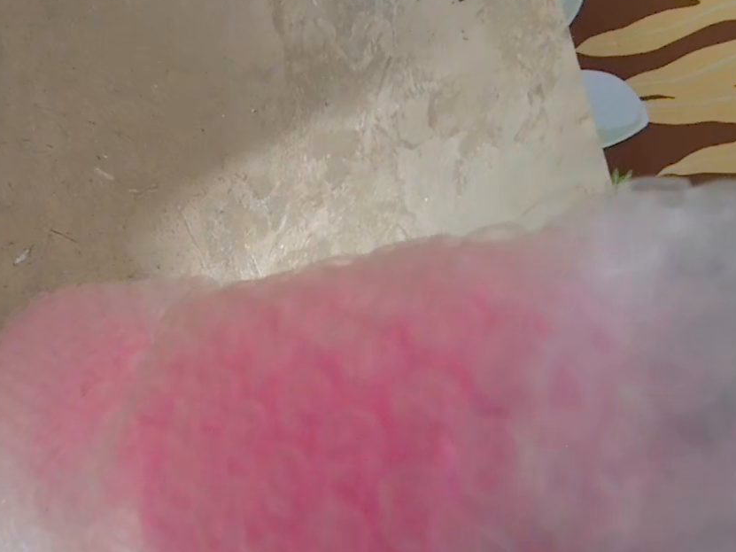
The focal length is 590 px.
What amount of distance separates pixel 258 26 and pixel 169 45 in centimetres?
5.3

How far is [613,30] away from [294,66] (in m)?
0.38

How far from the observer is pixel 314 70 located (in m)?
0.30

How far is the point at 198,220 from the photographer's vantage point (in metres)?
0.24

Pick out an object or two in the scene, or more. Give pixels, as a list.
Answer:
- plush toy (311, 439)

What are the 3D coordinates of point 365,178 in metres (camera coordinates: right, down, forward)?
(-0.004, -0.049, 0.330)

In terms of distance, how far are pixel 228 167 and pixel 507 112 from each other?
248 mm

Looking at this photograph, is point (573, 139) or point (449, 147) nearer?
point (449, 147)

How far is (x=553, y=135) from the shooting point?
49.4 cm

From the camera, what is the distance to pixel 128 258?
0.715ft

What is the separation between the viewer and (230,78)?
261 mm

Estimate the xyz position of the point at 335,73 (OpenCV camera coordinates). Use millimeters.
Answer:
(-19, -99, 314)

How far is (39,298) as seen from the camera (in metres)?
0.19

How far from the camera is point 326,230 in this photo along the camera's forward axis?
30.5 cm

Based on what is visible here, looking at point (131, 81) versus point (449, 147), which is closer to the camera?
point (131, 81)

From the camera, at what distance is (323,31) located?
0.31 metres

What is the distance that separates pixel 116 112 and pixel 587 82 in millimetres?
496
